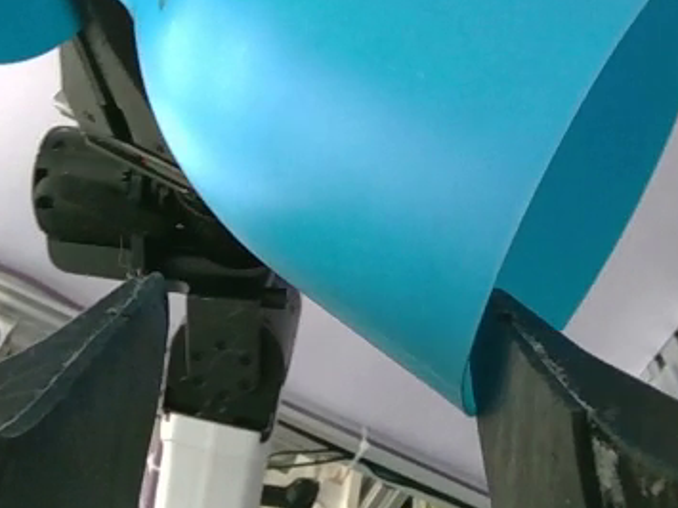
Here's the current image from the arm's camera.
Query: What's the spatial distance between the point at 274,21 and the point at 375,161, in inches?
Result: 1.2
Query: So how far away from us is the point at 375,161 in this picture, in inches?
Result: 4.6
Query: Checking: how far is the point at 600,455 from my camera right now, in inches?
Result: 3.1
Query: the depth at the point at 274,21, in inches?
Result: 5.1
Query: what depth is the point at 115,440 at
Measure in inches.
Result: 4.4
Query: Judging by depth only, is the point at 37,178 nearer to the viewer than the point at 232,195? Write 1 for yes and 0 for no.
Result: 0
